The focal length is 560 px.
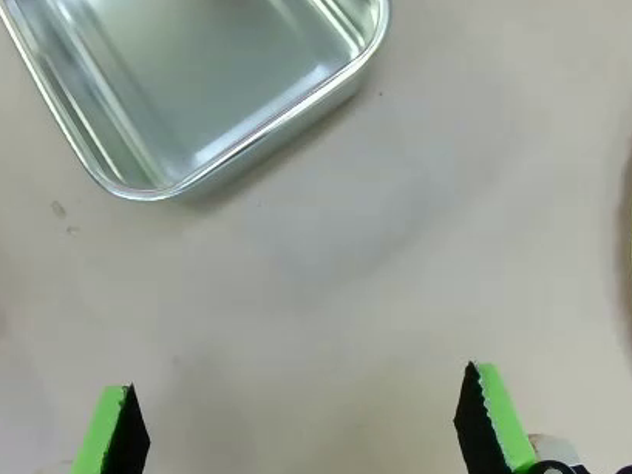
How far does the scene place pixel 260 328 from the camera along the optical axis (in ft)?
0.77

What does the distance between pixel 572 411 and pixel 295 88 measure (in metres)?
0.19

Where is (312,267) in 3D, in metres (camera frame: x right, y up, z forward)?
(-0.001, -0.013, 0.236)

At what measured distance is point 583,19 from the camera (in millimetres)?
235

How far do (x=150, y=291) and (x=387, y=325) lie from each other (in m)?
0.10

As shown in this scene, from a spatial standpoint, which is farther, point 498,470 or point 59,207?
point 59,207

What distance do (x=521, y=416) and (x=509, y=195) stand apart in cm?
9.5

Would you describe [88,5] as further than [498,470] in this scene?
Yes

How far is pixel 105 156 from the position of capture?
216mm

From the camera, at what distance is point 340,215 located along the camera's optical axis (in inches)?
9.33

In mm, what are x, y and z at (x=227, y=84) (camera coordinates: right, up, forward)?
(-39, 70, 245)

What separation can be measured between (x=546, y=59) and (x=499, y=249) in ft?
0.30

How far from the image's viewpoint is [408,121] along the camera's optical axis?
0.781 feet

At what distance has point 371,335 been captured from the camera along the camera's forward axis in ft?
0.76

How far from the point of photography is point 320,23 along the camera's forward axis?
0.803 feet

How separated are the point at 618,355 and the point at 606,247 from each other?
48 mm

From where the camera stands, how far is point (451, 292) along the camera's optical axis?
0.756 feet

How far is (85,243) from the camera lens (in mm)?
245

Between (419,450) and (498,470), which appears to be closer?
(498,470)

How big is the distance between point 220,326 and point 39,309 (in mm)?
92

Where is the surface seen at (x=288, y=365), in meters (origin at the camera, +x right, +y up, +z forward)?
(-0.011, -0.055, 0.233)
